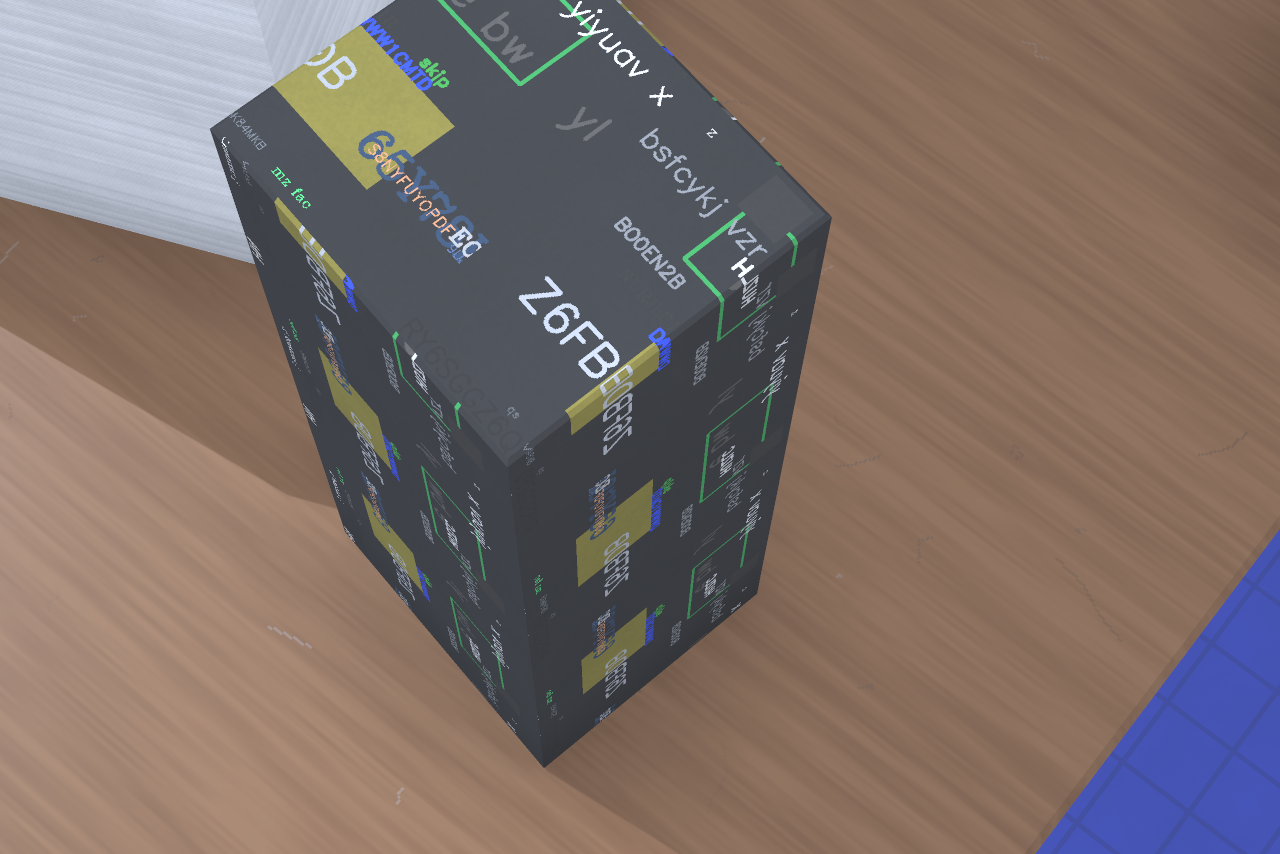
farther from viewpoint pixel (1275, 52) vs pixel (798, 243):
pixel (1275, 52)
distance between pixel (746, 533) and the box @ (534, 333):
0.143 meters
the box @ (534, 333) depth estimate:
0.339 meters
